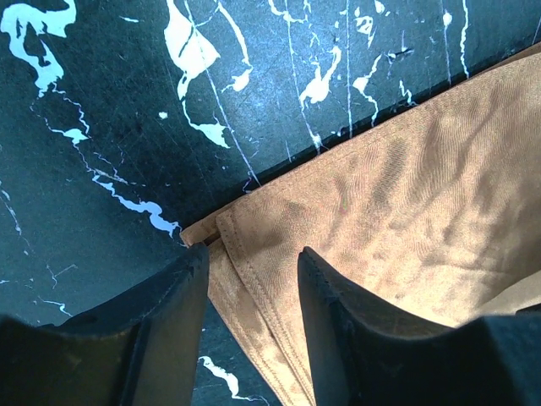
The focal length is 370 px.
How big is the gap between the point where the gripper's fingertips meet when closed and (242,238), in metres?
0.008

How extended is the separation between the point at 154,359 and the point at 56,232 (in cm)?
8.2

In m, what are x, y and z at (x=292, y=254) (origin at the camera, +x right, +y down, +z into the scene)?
(0.010, 0.024, 0.171)

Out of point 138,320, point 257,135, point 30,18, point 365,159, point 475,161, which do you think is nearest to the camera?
point 138,320

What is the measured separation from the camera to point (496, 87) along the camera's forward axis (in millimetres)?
161

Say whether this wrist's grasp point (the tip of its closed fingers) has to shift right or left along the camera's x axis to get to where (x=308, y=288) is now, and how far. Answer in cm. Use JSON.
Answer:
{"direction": "right", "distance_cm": 2.0}

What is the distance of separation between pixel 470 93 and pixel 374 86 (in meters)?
0.05

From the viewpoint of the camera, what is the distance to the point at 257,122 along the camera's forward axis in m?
0.13

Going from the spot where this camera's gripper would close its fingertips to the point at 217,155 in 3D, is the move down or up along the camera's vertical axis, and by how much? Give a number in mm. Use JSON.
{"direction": "up", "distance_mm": 37}

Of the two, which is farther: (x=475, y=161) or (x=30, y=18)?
(x=475, y=161)

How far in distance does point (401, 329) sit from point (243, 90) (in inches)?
3.60

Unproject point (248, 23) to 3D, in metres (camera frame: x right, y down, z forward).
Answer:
(-0.007, -0.057, 0.115)

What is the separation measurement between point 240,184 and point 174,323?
6.9 cm

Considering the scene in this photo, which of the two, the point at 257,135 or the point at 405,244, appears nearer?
the point at 257,135

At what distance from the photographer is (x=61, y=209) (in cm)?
12.4

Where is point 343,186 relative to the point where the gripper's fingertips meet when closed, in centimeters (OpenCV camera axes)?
(3.9, -2.6, 1.1)

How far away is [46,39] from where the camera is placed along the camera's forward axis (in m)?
0.10

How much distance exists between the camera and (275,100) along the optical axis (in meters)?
0.13

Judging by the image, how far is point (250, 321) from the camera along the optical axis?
18.5 centimetres

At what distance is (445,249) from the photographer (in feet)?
0.71

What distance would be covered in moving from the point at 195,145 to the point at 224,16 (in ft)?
0.14

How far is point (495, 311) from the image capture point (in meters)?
0.27

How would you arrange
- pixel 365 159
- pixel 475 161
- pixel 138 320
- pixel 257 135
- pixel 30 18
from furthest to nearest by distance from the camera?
pixel 475 161
pixel 365 159
pixel 257 135
pixel 30 18
pixel 138 320

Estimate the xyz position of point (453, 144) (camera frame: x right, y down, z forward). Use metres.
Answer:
(0.084, -0.027, 0.170)

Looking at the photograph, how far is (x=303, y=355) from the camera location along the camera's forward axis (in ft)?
0.71

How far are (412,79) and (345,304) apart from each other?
0.10 meters

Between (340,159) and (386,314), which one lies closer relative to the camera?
(386,314)
